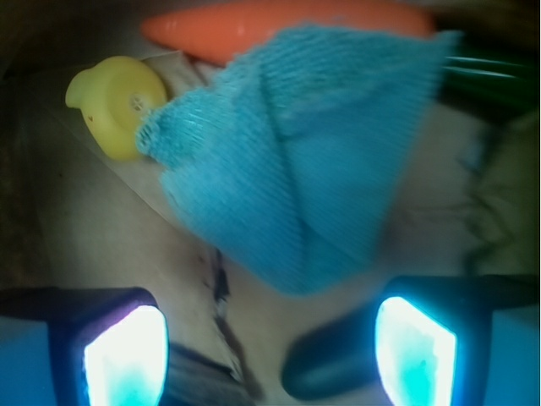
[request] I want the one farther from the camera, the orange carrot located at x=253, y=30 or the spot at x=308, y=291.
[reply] The spot at x=308, y=291, it's more distant.
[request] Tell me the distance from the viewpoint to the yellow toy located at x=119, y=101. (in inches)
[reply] It's roughly 3.2 inches from the lens.
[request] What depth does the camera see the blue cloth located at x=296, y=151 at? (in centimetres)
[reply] Looks like 9.0 centimetres.
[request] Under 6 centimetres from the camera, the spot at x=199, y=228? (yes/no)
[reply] No.
